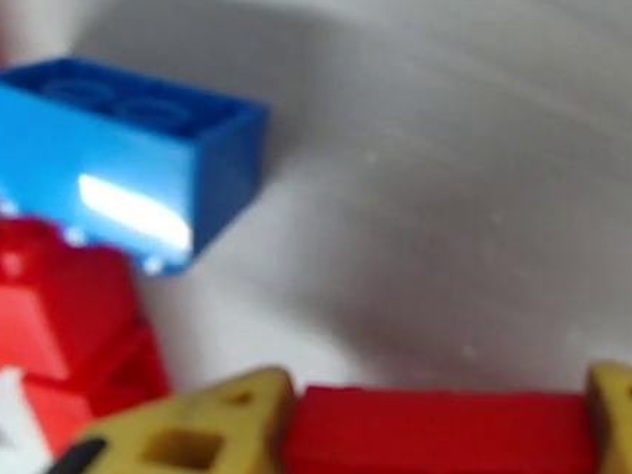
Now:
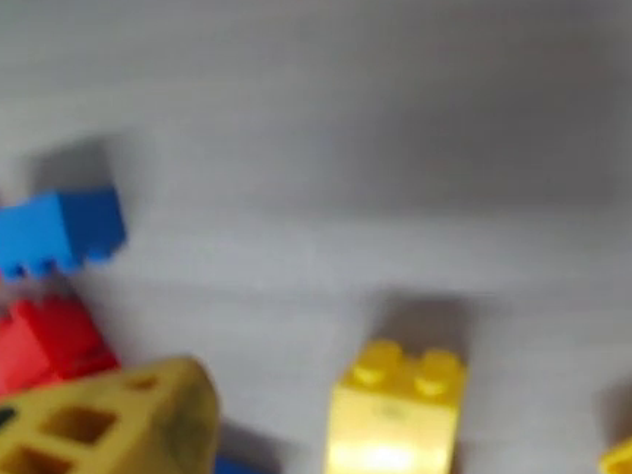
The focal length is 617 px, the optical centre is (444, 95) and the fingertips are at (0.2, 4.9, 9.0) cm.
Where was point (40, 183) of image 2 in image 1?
[105, 27]
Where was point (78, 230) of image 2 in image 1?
[207, 217]
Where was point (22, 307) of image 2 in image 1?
[34, 259]
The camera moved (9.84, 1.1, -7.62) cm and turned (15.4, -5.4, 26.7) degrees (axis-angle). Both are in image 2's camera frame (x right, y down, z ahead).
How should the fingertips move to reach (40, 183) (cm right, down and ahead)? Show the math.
Match in image 1: (105, 27)
Lens distortion: too large to triangulate
Depth ≈ 18.5 cm
Right of the camera ≈ -14.9 cm
Down from the camera ≈ 3.2 cm
From the fingertips = (right, down, depth) − fingertips = (-14.9, 3.2, 18.5) − (0.2, 4.9, 9.0) = (-15.1, -1.7, 9.5) cm
Between the fingers? no
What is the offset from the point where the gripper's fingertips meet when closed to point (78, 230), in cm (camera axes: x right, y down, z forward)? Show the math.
Match in image 1: (207, 217)
Lens distortion: too large to triangulate
Depth ≈ 15.5 cm
Right of the camera ≈ -11.0 cm
Down from the camera ≈ 4.0 cm
From the fingertips = (right, down, depth) − fingertips = (-11.0, 4.0, 15.5) − (0.2, 4.9, 9.0) = (-11.2, -0.9, 6.5) cm
Between the fingers? no
